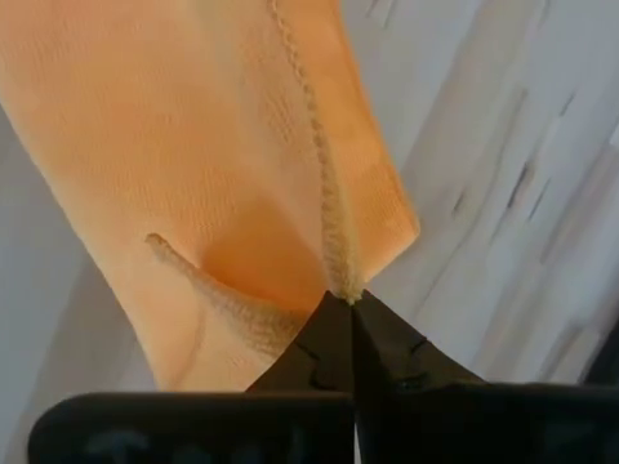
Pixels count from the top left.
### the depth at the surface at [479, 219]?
~25.9 cm.

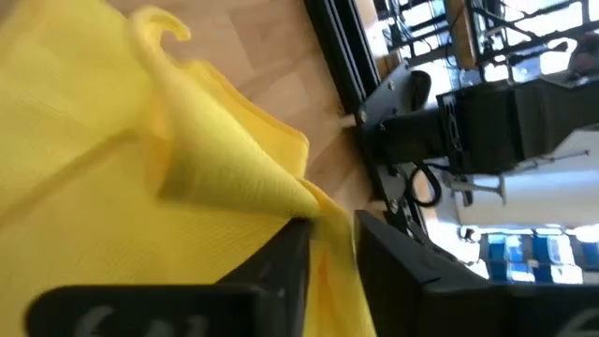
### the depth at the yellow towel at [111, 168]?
~13.4 cm.

